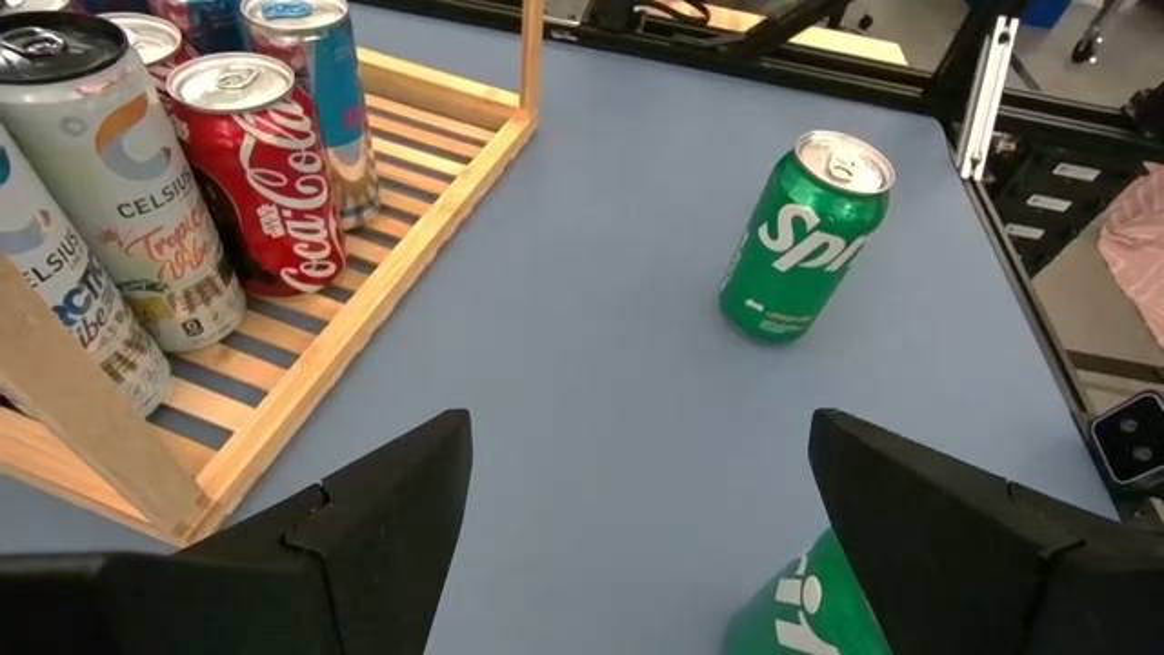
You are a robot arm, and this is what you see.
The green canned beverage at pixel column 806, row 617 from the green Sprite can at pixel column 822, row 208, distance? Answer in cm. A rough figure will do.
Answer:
Somewhere around 20 centimetres.
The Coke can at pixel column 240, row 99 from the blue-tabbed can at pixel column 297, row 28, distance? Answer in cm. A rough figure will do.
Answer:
Somewhere around 6 centimetres.
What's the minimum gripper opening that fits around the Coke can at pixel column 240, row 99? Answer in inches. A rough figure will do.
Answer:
2 inches wide.
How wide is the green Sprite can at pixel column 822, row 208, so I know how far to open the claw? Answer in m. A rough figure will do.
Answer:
That'd be about 0.06 metres.
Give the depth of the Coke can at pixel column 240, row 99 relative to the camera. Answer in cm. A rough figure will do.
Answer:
Roughly 27 centimetres from the viewpoint.
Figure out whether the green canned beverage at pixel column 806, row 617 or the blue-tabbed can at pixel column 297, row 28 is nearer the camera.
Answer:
The green canned beverage, it seems.
